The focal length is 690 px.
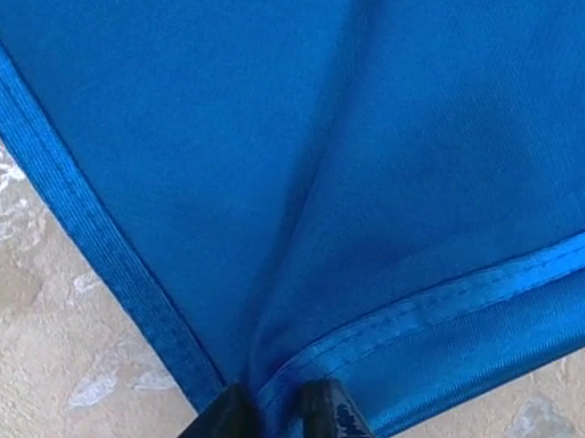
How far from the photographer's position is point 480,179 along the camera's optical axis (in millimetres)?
137

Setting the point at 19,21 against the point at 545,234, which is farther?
the point at 545,234

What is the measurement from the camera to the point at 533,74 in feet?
0.43

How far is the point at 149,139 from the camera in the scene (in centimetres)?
13.0

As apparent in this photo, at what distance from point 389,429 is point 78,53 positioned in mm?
102

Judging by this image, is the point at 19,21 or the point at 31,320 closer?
the point at 19,21

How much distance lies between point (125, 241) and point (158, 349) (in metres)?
0.03

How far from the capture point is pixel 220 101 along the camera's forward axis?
0.13m

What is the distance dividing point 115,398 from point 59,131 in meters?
0.06

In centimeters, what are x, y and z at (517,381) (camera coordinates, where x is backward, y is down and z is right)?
(-15.9, 3.9, 5.4)

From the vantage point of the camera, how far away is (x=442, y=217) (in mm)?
139

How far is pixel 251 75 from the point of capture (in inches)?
5.01

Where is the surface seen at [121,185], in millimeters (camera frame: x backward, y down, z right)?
(-132, -6, -32)

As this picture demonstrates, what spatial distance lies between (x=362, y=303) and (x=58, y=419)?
7.4 cm

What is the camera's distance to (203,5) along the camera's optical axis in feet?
0.40

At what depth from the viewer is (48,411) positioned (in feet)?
0.50

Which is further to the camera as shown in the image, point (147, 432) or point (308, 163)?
point (147, 432)

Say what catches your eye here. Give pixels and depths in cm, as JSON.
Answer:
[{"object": "satin napkin", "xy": [528, 99], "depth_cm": 13.2}]
